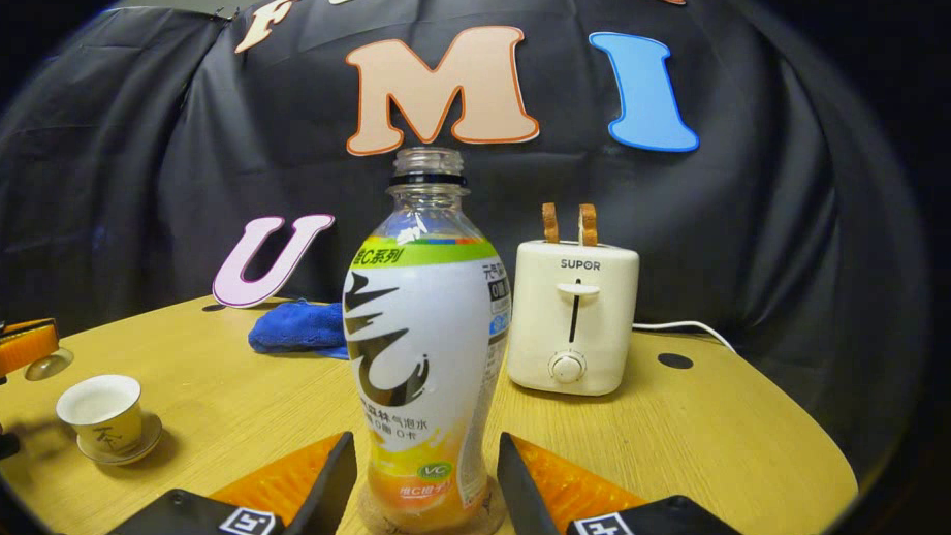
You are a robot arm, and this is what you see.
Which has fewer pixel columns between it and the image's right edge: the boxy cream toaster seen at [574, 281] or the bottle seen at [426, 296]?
The boxy cream toaster
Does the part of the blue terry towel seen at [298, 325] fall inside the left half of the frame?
Yes
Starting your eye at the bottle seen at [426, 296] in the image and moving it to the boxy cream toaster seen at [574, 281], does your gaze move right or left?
Right
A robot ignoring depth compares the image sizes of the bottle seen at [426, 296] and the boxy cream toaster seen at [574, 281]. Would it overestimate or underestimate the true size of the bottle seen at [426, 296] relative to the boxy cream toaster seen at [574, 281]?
Overestimate
